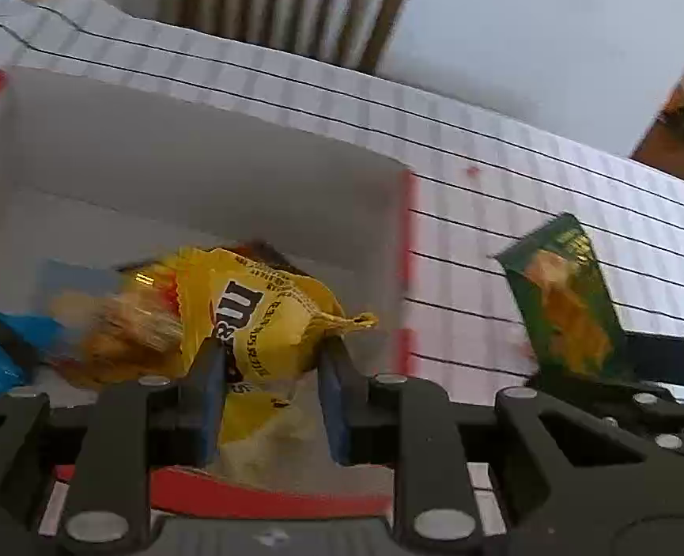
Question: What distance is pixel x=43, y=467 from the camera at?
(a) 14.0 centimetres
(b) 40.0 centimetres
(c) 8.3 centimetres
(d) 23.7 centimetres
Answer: (c) 8.3 centimetres

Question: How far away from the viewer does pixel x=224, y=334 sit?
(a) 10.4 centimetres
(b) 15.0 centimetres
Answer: (b) 15.0 centimetres

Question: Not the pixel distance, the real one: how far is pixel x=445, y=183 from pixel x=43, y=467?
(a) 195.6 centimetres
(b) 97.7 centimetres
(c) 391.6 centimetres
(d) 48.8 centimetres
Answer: (d) 48.8 centimetres

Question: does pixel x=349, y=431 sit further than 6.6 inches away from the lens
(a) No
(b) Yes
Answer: (a) No

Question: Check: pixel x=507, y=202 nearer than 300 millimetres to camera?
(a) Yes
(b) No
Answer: (b) No

